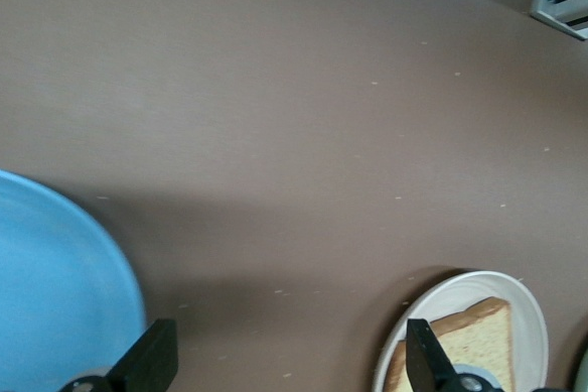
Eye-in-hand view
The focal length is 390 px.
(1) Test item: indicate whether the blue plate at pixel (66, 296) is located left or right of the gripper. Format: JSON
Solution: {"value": "left"}
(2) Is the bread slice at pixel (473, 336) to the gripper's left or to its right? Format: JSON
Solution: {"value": "right"}
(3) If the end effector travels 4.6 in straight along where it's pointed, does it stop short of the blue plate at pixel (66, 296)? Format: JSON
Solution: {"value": false}
